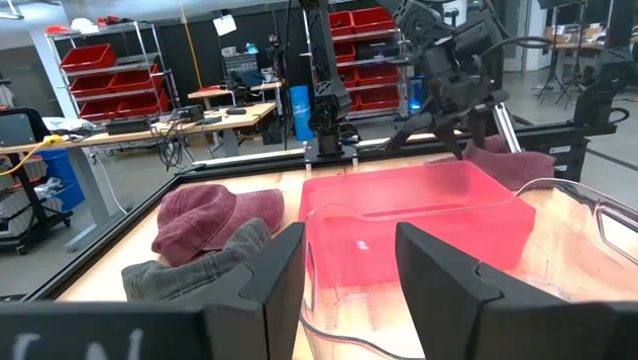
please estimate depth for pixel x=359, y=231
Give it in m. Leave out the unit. 0.348
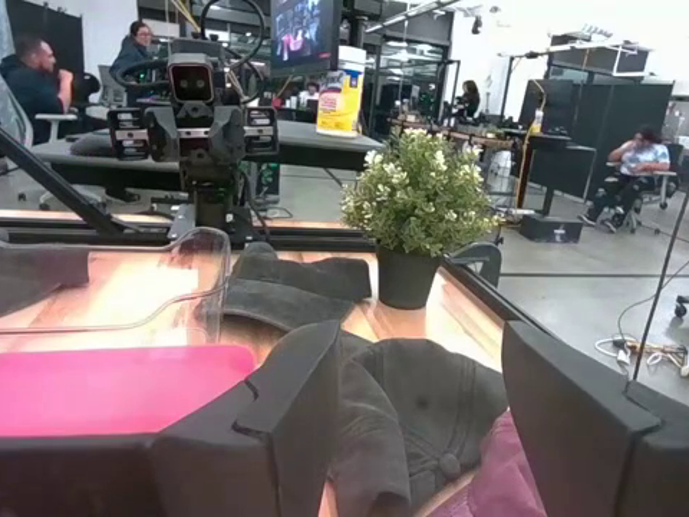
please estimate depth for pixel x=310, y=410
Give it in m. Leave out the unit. 0.075
